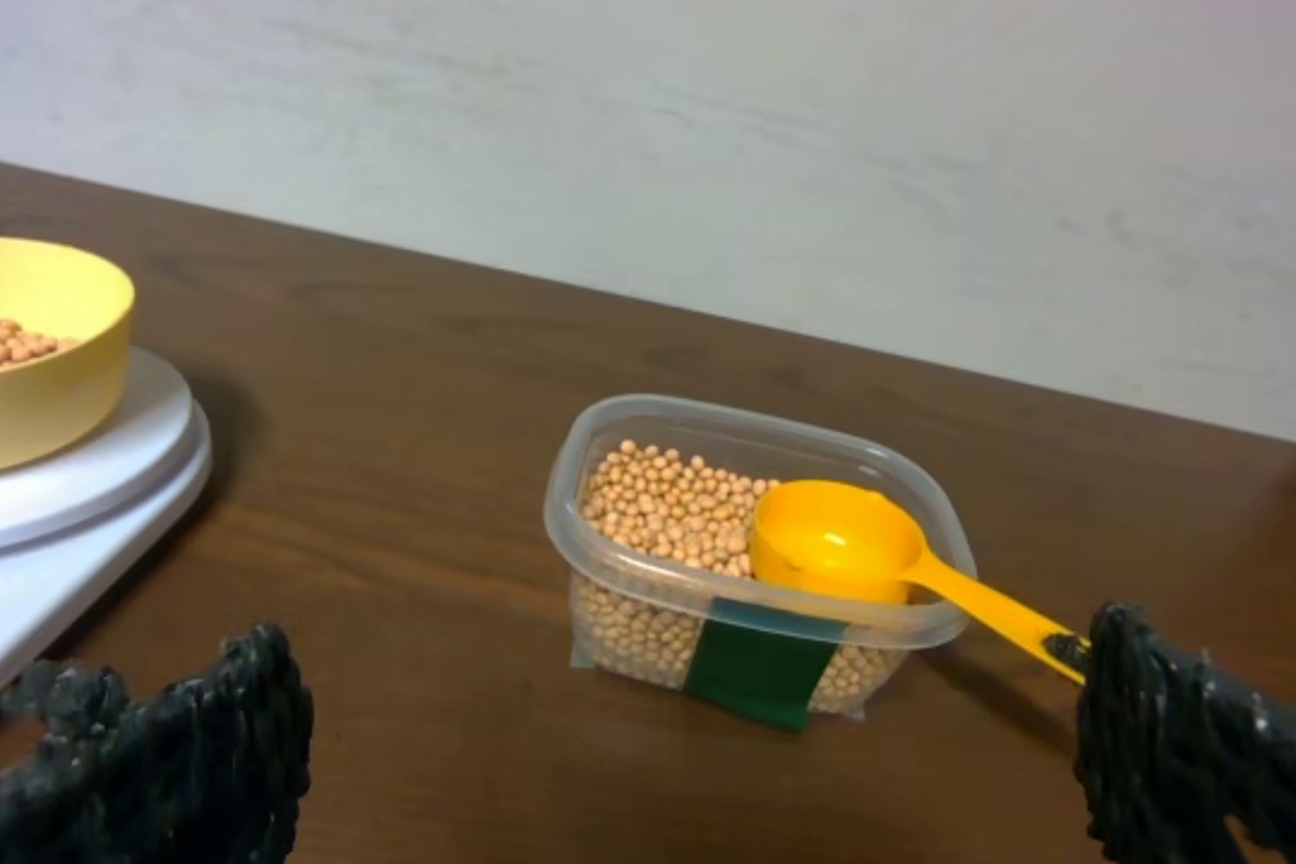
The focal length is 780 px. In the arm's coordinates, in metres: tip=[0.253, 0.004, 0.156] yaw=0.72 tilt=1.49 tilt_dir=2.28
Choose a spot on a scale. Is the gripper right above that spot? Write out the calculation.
Scale: at (39, 529)
Where the gripper would land: below the picture
Gap right in the picture ≈ -0.199 m
Gap up in the picture ≈ 0.143 m
Picture right, in the arm's axes = (cos(yaw), sin(yaw)) = (cos(0.72), sin(0.72)) = (0.752, 0.659)
Picture up, in the arm's axes = (-sin(yaw), cos(yaw)) = (-0.659, 0.752)
Move = gap right × picture right + gap up × picture up = -0.199 × (0.752, 0.659) + 0.143 × (-0.659, 0.752) = (-0.244, -0.024) m
Goal = tip + move = (0.253, 0.004) + (-0.244, -0.024) = (0.009, -0.020) m
Distance to move = √((-0.244)² + (-0.024)²) = 0.245 m
Lined up (within 0.02 m)? 0.245 ≥ 0.02, so no
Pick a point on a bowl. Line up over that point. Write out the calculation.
Bowl: at (1, 416)
Where the gripper would land: below the picture
Gap right in the picture ≈ -0.210 m
Gap up in the picture ≈ 0.152 m
Picture right, in the arm's axes = (cos(yaw), sin(yaw)) = (cos(0.72), sin(0.72)) = (0.752, 0.659)
Picture up, in the arm's axes = (-sin(yaw), cos(yaw)) = (-0.659, 0.752)
Move = gap right × picture right + gap up × picture up = -0.210 × (0.752, 0.659) + 0.152 × (-0.659, 0.752) = (-0.258, -0.024) m
Goal = tip + move = (0.253, 0.004) + (-0.258, -0.024) = (-0.005, -0.020) m
Distance to move = √((-0.258)² + (-0.024)²) = 0.259 m
Lined up already (within 0.02 m)? 0.259 ≥ 0.02, so no
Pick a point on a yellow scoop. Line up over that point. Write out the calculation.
Yellow scoop: at (838, 543)
Where the gripper would land: below the picture
Gap right in the picture ≈ 0.079 m
Gap up in the picture ≈ 0.173 m
Picture right, in the arm's axes = (cos(yaw), sin(yaw)) = (cos(0.72), sin(0.72)) = (0.752, 0.659)
Picture up, in the arm's axes = (-sin(yaw), cos(yaw)) = (-0.659, 0.752)
Move = gap right × picture right + gap up × picture up = 0.079 × (0.752, 0.659) + 0.173 × (-0.659, 0.752) = (-0.055, 0.182) m
Goal = tip + move = (0.253, 0.004) + (-0.055, 0.182) = (0.198, 0.186) m
Distance to move = √((-0.055)² + 0.182²) = 0.190 m
Lined up already (within 0.02 m)? 0.190 ≥ 0.02, so no
